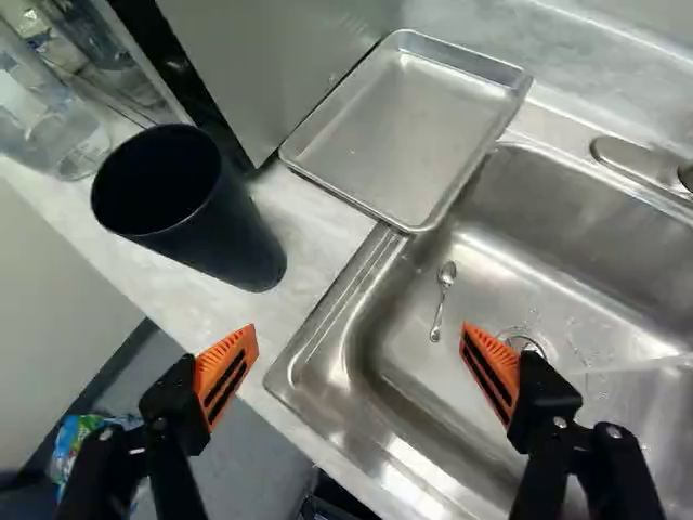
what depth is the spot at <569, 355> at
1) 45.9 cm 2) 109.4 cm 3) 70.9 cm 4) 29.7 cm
1)
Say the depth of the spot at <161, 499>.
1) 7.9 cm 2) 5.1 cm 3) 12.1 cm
1)
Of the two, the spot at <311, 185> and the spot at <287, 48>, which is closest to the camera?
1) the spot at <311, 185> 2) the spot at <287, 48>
2)
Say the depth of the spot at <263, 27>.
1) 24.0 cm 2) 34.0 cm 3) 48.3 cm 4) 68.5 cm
1)
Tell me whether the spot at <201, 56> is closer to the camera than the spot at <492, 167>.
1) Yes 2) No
1)
